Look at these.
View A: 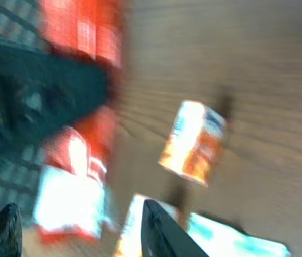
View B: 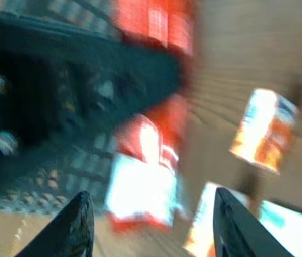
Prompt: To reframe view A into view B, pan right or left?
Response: left

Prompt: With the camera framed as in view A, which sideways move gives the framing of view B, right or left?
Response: left

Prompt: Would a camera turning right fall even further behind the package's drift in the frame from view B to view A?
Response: yes

